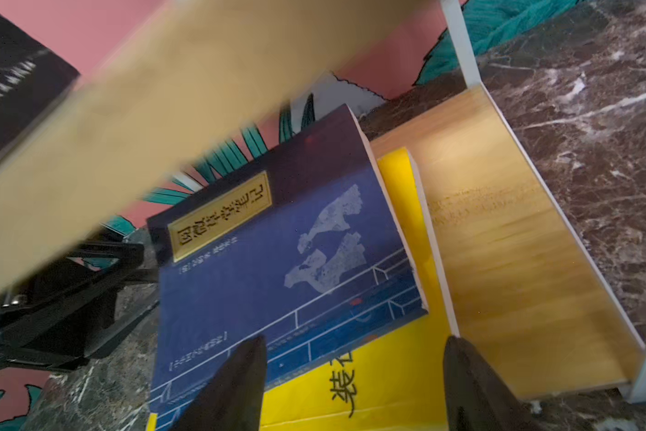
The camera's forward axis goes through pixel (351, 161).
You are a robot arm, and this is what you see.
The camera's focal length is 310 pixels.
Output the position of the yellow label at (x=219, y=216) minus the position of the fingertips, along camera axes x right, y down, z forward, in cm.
[-9.9, -2.3, 14.1]

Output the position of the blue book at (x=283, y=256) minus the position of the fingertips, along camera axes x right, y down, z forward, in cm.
[-4.0, -0.6, 9.4]

